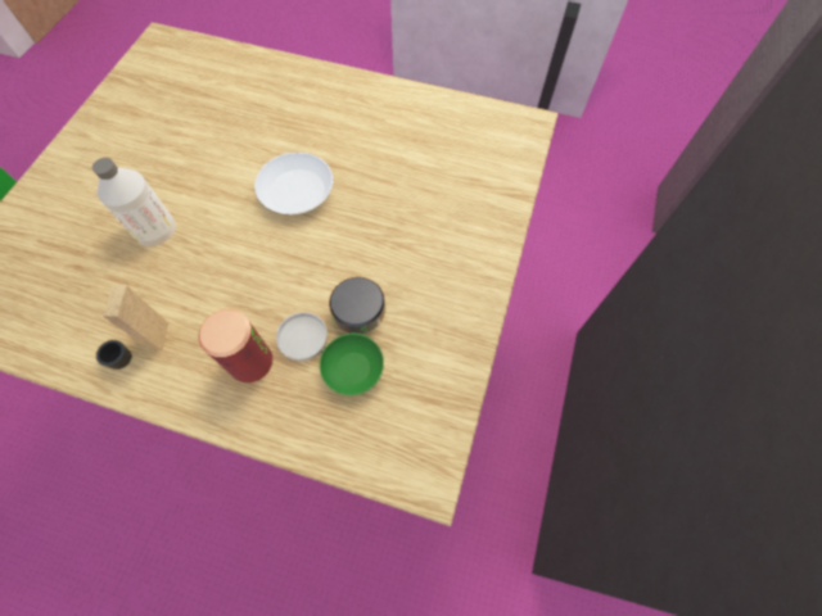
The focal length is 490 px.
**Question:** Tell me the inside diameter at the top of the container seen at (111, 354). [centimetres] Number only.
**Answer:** 3.2

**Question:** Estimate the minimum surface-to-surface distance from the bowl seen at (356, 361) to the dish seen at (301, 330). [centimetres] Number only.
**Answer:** 1.0

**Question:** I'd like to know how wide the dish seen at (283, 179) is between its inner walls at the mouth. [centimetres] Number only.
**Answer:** 13.0

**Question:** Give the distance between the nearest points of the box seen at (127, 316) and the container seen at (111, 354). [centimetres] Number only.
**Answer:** 2.4

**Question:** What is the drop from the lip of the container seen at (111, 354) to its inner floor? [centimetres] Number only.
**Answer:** 2.4

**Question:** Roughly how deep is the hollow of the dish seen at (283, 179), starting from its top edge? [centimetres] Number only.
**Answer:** 2.4

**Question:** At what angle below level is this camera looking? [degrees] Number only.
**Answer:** 65

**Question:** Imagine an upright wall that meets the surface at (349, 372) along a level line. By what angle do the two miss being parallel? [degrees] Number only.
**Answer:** 90

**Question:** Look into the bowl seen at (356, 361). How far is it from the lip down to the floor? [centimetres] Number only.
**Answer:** 2.2

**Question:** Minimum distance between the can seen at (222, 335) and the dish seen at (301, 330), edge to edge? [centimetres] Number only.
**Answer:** 1.2

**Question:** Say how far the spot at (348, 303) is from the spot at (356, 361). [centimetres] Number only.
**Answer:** 8.7

